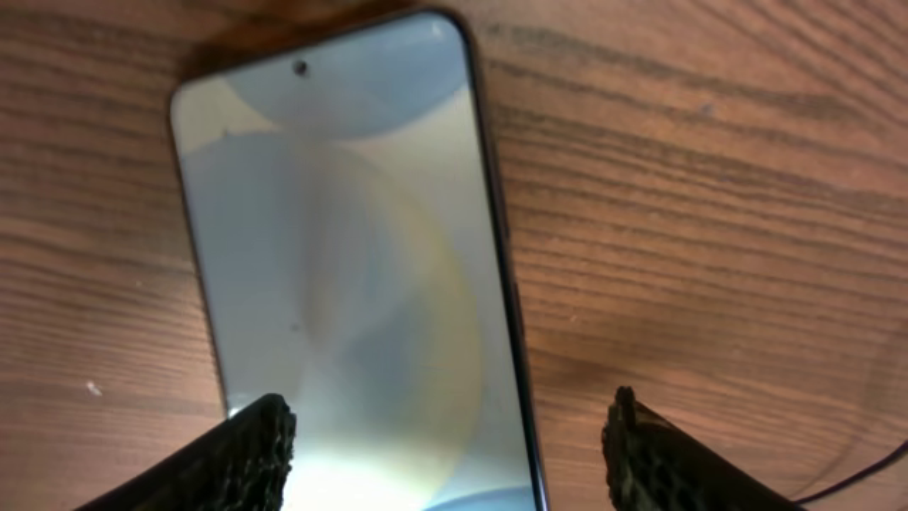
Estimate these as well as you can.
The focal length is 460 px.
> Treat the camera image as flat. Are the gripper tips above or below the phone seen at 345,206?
below
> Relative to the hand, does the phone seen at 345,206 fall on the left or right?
left
